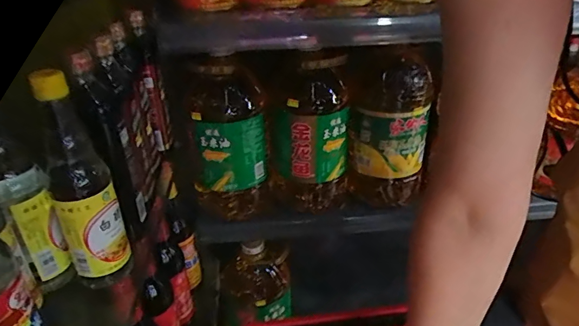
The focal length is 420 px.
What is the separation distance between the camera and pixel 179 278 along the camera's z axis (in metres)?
0.750

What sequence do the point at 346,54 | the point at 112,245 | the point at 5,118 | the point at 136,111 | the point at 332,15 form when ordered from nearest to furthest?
the point at 5,118 → the point at 112,245 → the point at 136,111 → the point at 332,15 → the point at 346,54

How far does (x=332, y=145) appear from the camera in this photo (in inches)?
31.58

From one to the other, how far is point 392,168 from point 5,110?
0.659m

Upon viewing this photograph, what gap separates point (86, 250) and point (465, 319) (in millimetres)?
382

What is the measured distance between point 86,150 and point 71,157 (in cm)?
1.7

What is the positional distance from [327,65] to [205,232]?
0.402 m

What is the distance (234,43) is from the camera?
714 millimetres

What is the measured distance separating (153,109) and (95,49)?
0.697 ft

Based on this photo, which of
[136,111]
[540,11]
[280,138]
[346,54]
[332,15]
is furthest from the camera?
[280,138]

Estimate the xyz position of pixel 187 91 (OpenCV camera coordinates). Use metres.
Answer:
(-0.178, -0.125, 0.737)

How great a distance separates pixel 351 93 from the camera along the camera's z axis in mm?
782

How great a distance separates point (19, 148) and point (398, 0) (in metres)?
0.560

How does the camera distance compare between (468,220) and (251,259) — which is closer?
(468,220)

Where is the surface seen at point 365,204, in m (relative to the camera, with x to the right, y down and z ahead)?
(0.166, 0.090, 0.922)

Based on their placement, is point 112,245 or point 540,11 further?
point 112,245

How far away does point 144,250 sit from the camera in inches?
21.32

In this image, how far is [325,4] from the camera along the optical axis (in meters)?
0.663

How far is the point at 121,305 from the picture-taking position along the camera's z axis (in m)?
0.506

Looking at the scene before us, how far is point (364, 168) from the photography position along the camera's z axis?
2.742 feet

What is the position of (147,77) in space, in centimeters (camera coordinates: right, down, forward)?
(-21.3, -12.8, 63.4)

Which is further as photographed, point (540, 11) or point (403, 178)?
point (403, 178)

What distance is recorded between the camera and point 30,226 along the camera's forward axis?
0.421m
